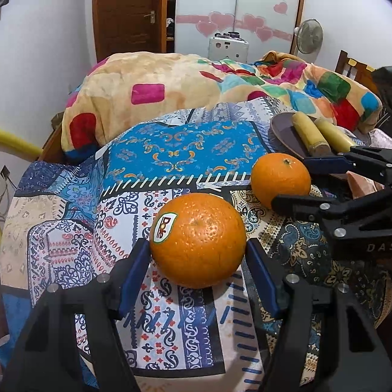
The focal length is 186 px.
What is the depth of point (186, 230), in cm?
9.6
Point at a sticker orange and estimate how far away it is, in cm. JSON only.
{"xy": [197, 240], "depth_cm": 9.3}
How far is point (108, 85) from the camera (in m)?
0.451
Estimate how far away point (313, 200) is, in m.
0.113
